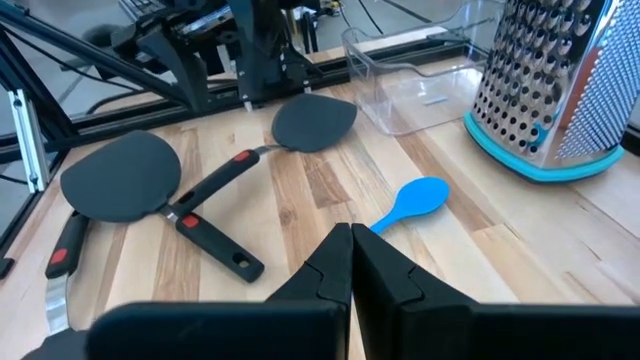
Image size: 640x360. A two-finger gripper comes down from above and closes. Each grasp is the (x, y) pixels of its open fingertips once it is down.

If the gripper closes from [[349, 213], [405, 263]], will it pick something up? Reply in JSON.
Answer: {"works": false, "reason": "slips"}

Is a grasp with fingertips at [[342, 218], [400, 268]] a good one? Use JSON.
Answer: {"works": false, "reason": "misses"}

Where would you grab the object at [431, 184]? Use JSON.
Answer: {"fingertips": [[389, 194], [439, 224]]}

